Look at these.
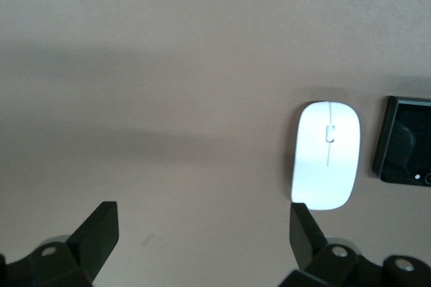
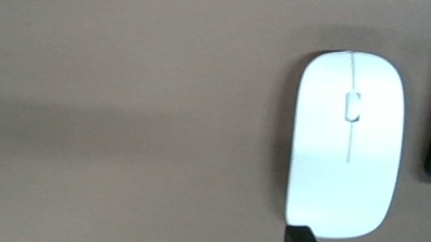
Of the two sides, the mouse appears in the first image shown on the right.
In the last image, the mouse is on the right.
